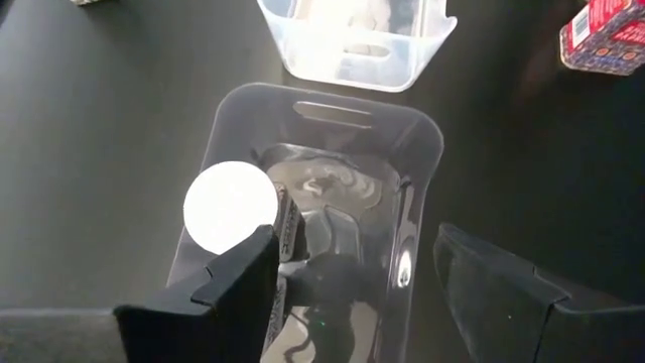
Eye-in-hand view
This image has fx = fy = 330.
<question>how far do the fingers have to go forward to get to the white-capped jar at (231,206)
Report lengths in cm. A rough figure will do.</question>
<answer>Still 5cm.</answer>
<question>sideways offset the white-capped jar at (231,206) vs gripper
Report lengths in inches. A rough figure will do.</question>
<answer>2in to the left.</answer>
